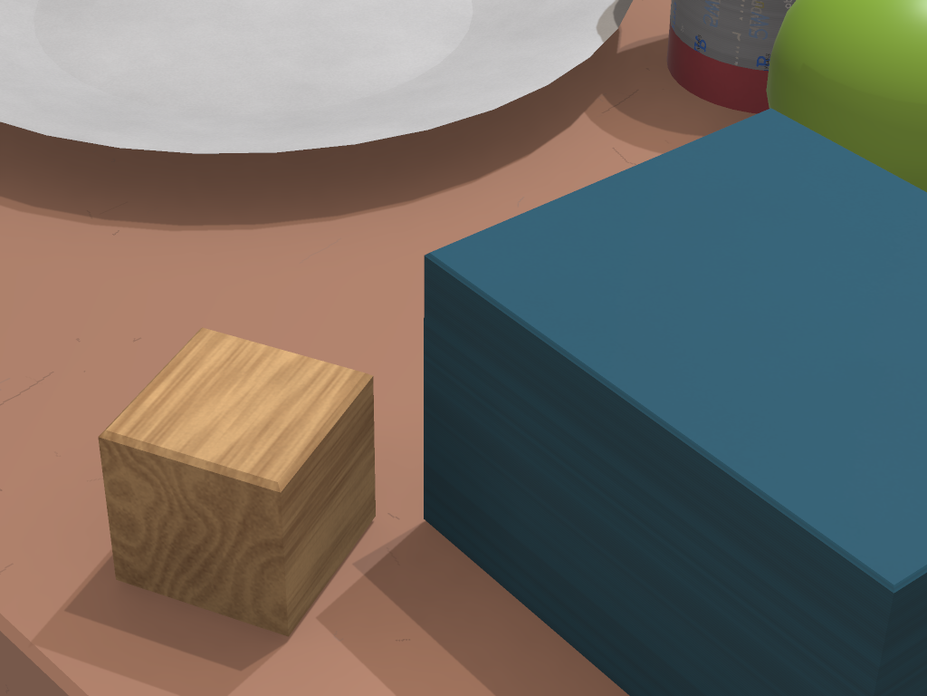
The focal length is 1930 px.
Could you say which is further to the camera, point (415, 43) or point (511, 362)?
point (415, 43)

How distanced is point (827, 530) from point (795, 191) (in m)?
0.111

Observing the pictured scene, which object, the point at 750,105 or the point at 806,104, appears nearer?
the point at 806,104

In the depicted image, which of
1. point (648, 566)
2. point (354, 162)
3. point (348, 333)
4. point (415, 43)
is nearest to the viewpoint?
point (648, 566)

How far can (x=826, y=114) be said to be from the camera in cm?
50.9

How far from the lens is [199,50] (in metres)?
0.616

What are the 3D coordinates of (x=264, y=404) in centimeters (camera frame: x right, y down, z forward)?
(-4.2, 1.2, 40.6)

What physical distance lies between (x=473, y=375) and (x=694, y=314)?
0.160 feet

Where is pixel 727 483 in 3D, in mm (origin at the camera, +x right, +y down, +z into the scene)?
(47, 24, 344)

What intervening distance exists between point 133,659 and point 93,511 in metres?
0.049

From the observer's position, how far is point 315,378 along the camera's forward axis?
16.29 inches

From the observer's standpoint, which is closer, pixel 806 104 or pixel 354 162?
pixel 806 104

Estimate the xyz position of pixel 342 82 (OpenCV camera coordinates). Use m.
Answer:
(-0.037, -0.082, 0.600)

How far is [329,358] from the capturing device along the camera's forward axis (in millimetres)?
491

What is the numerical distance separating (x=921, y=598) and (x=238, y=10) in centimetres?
38.0

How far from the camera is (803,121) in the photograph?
1.697 ft

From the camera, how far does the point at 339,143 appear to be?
1.756ft

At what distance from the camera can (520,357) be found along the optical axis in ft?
1.258

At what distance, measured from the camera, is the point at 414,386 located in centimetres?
48.2

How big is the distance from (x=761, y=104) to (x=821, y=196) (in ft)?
0.596

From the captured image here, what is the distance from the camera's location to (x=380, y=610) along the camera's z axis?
418mm

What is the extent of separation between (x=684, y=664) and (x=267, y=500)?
89 mm

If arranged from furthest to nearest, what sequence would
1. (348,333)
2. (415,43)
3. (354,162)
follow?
(415,43) > (354,162) > (348,333)
